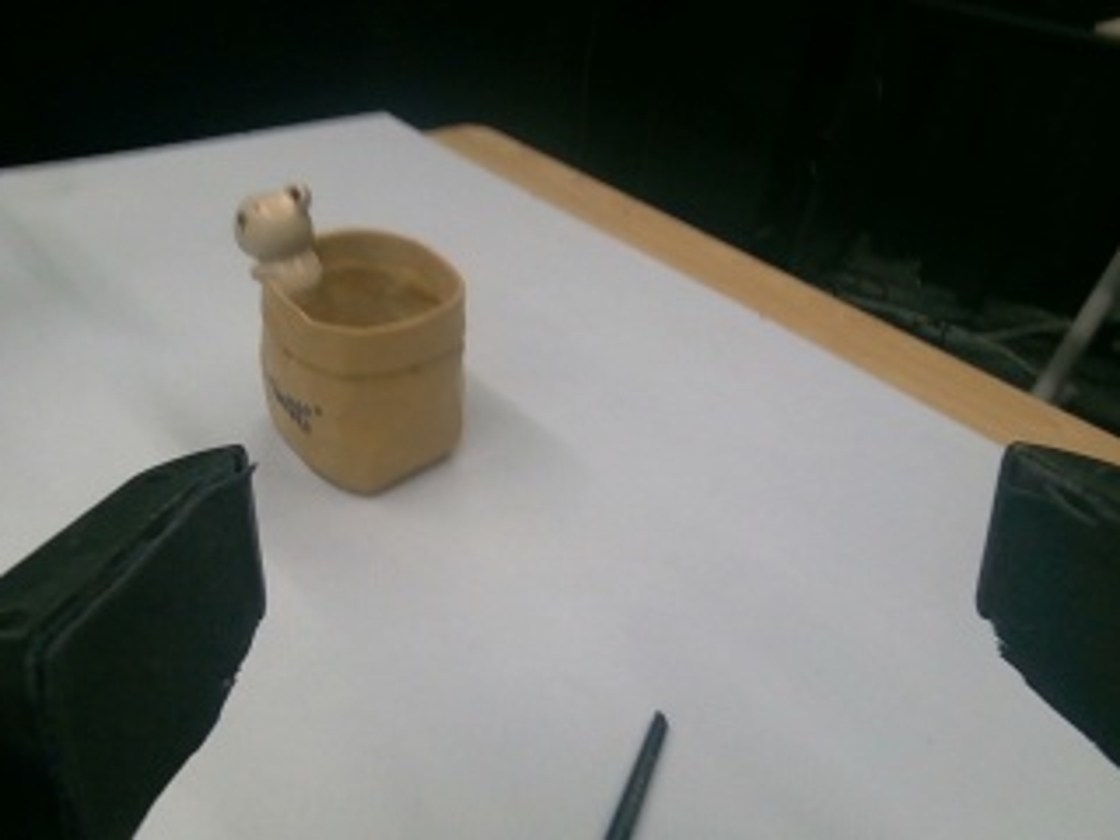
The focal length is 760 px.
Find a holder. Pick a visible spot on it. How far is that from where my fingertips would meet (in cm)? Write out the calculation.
Where the fingertips would meet: pixel (608, 478), depth ≈ 11.2 cm
Holder: pixel (365, 355), depth ≈ 25.7 cm
Forward = object depth - fingertip depth = 25.7 - 11.2 = 14.5 cm
Right of the fingertips ≈ -7.0 cm
Down from the fingertips ≈ -3.1 cm
Straight-line distance = √(forward² + right² + down²) = √(14.5² + (-7.0)² + (-3.1)²) = 16.4 cm
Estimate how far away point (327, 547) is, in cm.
27.6
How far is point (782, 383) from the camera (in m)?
0.389
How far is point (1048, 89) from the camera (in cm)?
146.6
